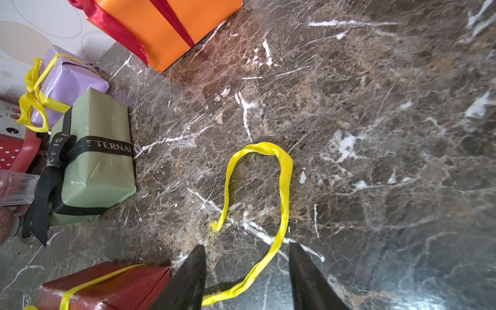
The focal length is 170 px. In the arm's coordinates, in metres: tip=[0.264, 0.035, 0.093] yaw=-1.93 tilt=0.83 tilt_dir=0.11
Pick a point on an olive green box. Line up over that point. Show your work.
Olive green box: at (99, 171)
Spot straight below the gripper: (286, 231)
Error right in the image ~ -0.238 m
Error up in the image ~ 0.060 m
Image right, in the arm's axes = (cos(yaw), sin(yaw)) = (cos(-1.93), sin(-1.93)) = (-0.352, -0.936)
Image up, in the arm's axes = (-sin(yaw), cos(yaw)) = (0.936, -0.352)
Move = error right * image right + error up * image up = -0.238 * (-0.352, -0.936) + 0.060 * (0.936, -0.352) = (0.140, 0.202) m
Goal = tip + move = (0.264, 0.035) + (0.140, 0.202) = (0.404, 0.237) m
Length of the move = sqrt(0.140**2 + 0.202**2) = 0.246 m
Lined up to begin with (within 0.02 m)? 0.246 >= 0.02, so no
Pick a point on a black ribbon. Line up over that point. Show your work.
Black ribbon: at (107, 146)
Spot straight below the gripper: (286, 231)
Error right in the image ~ -0.256 m
Error up in the image ~ 0.098 m
Image right, in the arm's axes = (cos(yaw), sin(yaw)) = (cos(-1.93), sin(-1.93)) = (-0.352, -0.936)
Image up, in the arm's axes = (-sin(yaw), cos(yaw)) = (0.936, -0.352)
Move = error right * image right + error up * image up = -0.256 * (-0.352, -0.936) + 0.098 * (0.936, -0.352) = (0.182, 0.205) m
Goal = tip + move = (0.264, 0.035) + (0.182, 0.205) = (0.446, 0.240) m
Length of the move = sqrt(0.182**2 + 0.205**2) = 0.274 m
Lined up to begin with (within 0.02 m)? 0.274 >= 0.02, so no
